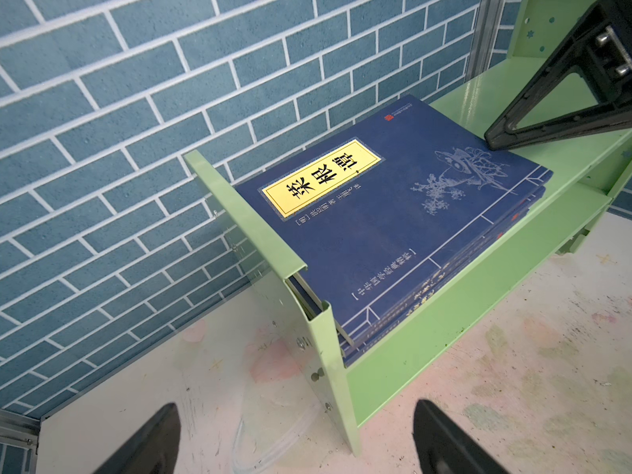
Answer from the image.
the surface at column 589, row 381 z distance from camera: 15.1 inches
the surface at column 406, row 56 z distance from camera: 23.0 inches
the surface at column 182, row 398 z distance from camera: 17.2 inches
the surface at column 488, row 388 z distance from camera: 15.4 inches
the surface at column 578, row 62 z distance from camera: 7.1 inches
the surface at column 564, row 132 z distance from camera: 7.5 inches
